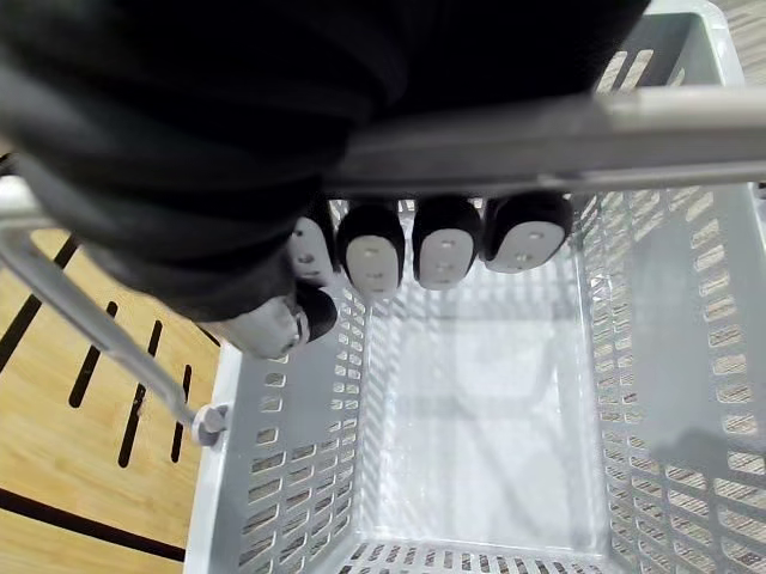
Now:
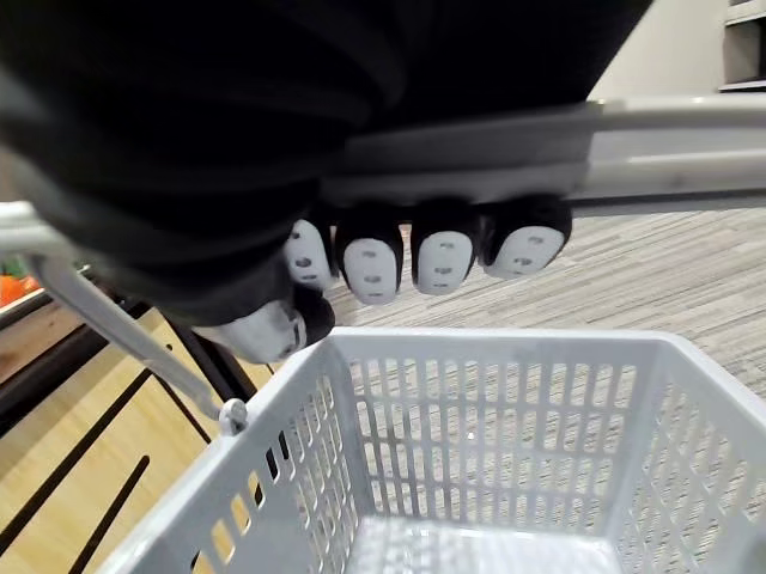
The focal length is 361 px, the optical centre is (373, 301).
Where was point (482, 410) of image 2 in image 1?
hidden
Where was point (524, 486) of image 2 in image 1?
hidden
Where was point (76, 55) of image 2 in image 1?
on the gripper
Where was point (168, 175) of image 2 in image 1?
on the gripper
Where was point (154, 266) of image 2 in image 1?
on the gripper
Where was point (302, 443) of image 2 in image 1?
hidden
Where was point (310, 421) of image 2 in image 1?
hidden
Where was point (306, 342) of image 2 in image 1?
on the gripper
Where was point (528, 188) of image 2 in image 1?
on the gripper
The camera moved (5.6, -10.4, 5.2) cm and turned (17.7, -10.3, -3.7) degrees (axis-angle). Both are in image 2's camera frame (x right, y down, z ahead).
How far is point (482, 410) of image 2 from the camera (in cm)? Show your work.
In image 1: hidden, so can't triangulate
Depth by eye: about 29.5 cm
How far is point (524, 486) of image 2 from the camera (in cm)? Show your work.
In image 1: hidden, so can't triangulate
Depth by eye: about 29.9 cm
